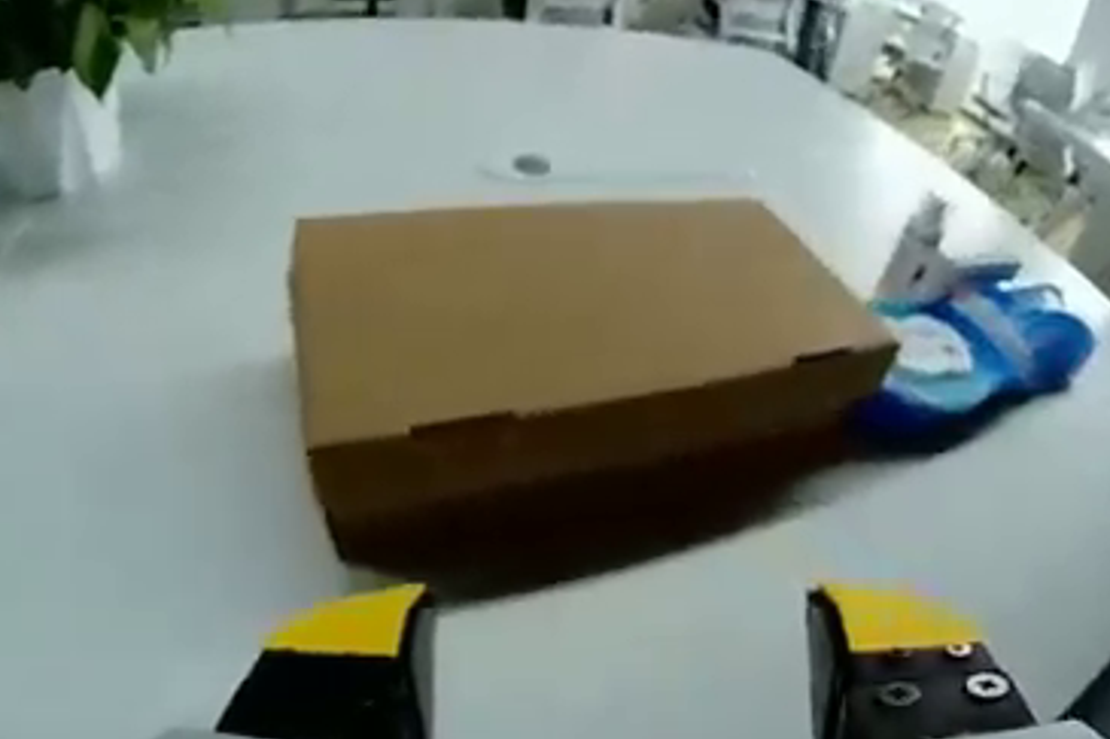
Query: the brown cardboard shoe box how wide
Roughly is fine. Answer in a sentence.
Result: I'd estimate 18 cm.
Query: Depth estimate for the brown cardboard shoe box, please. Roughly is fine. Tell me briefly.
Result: Close to 26 cm.
